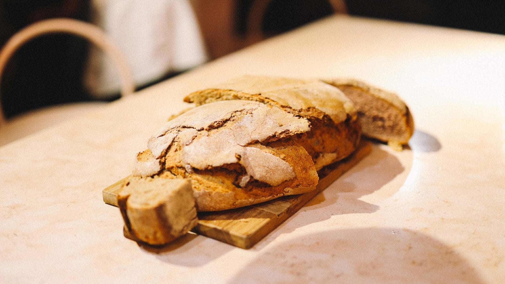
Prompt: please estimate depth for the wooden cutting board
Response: 27.6 in.

